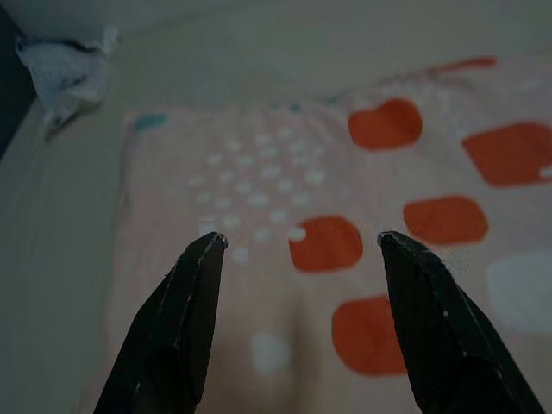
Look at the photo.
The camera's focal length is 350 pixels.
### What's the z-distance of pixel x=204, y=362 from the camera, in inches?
Somewhere near 3.3 in.

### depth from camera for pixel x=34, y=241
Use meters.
About 0.519 m.

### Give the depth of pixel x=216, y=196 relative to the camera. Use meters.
I'd estimate 0.288 m.

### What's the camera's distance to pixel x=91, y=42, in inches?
Pixel x=91, y=42 sits about 32.7 in away.

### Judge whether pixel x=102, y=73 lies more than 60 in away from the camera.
No.

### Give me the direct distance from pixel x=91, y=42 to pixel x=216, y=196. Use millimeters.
It comes to 767 mm.

